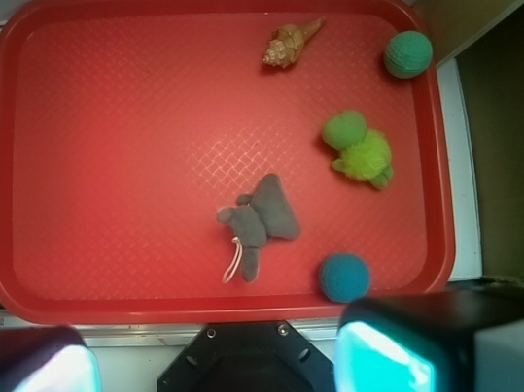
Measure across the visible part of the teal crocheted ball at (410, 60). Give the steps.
Physical span ≈ 3.9 cm
Edge pixels: (401, 33), (415, 76)
Span in pixels = sqrt((415 - 401)^2 + (76 - 33)^2) = 45 px
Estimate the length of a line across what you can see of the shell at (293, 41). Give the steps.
Physical span ≈ 2.8 cm
Edge pixels: (277, 30), (303, 48)
Span in pixels = sqrt((303 - 277)^2 + (48 - 30)^2) = 32 px
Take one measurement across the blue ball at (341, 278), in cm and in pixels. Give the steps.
Physical span ≈ 4.2 cm
Edge pixels: (320, 278), (370, 278)
Span in pixels = 370 - 320 = 50 px
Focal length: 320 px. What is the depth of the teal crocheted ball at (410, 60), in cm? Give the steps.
Depth = focal length * physical span / span in pixels = 320 * 3.9 / 45 = 27.7 cm
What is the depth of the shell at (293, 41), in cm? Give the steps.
Depth = focal length * physical span / span in pixels = 320 * 2.8 / 32 = 28.0 cm
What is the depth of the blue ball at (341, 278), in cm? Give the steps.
Depth = focal length * physical span / span in pixels = 320 * 4.2 / 50 = 26.9 cm
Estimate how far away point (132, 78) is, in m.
0.291
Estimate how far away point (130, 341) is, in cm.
28.4
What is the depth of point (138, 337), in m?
0.285
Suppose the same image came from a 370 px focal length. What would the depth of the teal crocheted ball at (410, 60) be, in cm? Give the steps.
Depth = focal length * physical span / span in pixels = 370 * 3.9 / 45 = 32.1 cm
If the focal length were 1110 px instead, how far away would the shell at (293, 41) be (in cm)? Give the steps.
Depth = focal length * physical span / span in pixels = 1110 * 2.8 / 32 = 97.1 cm
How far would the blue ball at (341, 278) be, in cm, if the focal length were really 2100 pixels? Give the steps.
Depth = focal length * physical span / span in pixels = 2100 * 4.2 / 50 = 176.4 cm
